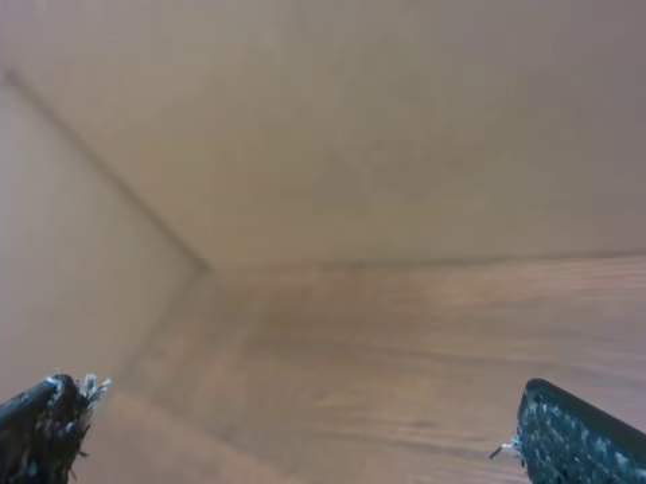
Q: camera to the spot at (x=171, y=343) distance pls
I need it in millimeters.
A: The depth is 1038 millimeters.
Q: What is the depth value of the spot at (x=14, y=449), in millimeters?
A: I'd say 72 millimeters.
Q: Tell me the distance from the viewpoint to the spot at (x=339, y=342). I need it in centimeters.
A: 71.2 centimeters from the camera.
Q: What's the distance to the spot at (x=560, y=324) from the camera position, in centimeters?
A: The camera is 52.1 centimeters from the spot at (x=560, y=324).
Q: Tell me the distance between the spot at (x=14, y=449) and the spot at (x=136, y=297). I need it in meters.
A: My estimate is 1.153 meters.
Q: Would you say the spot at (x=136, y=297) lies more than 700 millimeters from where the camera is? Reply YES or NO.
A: YES
